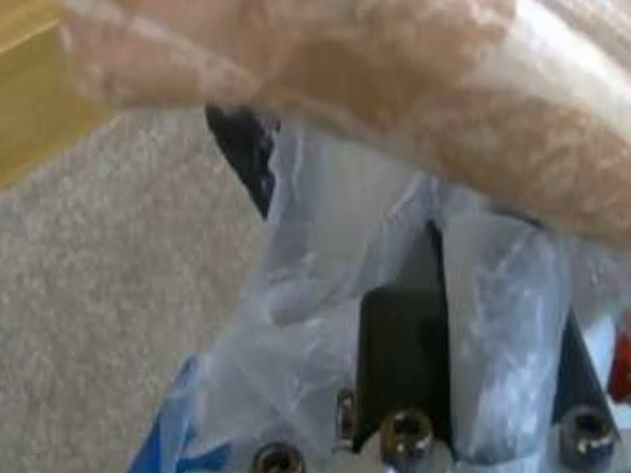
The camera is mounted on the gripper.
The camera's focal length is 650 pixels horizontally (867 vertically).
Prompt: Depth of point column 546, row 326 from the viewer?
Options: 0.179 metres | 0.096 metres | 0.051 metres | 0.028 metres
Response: 0.096 metres

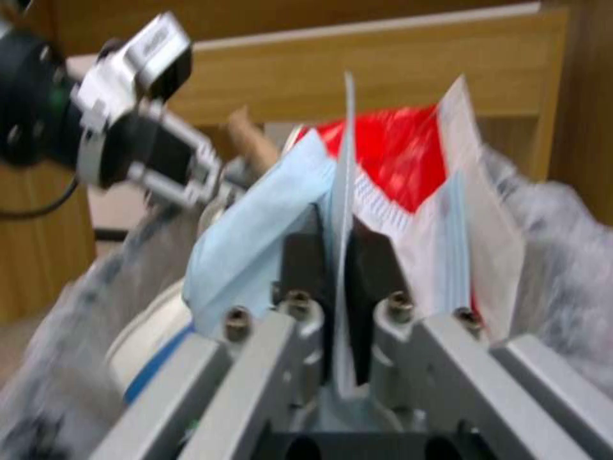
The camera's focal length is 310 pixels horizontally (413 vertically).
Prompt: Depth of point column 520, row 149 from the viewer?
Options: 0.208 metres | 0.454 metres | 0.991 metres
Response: 0.454 metres

